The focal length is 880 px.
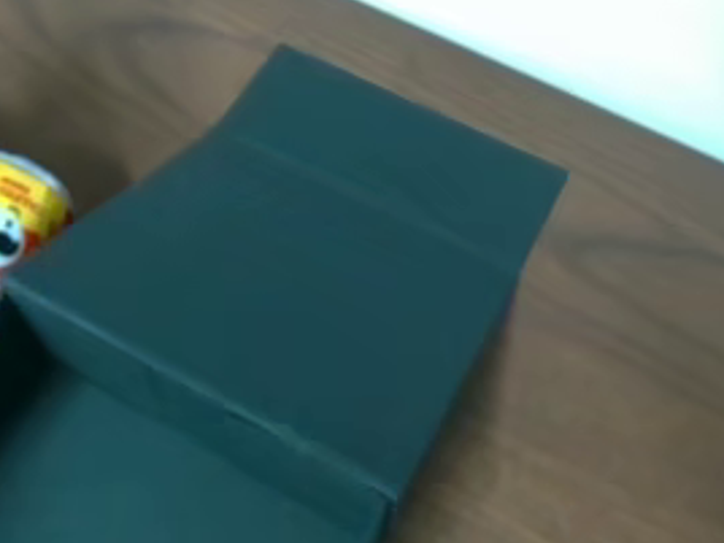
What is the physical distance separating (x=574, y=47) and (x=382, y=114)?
12.7cm

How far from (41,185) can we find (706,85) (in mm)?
380

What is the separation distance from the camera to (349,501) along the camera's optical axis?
1.225 ft

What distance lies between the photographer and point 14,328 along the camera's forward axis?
0.403 meters

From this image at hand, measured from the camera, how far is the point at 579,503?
1.431 ft

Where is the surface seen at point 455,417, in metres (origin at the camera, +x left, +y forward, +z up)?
(-0.049, 0.456, -0.076)

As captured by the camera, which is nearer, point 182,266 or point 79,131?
point 182,266

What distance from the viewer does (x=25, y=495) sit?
0.428 meters

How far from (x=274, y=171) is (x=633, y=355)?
0.227m

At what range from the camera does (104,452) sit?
0.439m

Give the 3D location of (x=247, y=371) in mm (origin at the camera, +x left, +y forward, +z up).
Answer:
(50, 388, -44)

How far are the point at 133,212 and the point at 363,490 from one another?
19.0 cm

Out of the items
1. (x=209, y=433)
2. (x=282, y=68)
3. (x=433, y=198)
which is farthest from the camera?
(x=282, y=68)

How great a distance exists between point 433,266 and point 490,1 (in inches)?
7.29

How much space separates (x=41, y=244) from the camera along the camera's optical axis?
437 millimetres

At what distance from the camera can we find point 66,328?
0.391 meters

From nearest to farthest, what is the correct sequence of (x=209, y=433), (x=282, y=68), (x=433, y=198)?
(x=209, y=433)
(x=433, y=198)
(x=282, y=68)

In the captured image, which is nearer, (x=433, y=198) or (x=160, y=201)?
(x=160, y=201)

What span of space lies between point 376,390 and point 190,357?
3.31 inches

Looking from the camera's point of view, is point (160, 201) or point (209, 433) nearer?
point (209, 433)

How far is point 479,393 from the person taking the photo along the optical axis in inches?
18.17

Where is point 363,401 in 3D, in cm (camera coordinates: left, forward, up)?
(-0.1, 39.1, -5.8)

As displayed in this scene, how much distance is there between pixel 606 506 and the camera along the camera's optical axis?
43.6cm
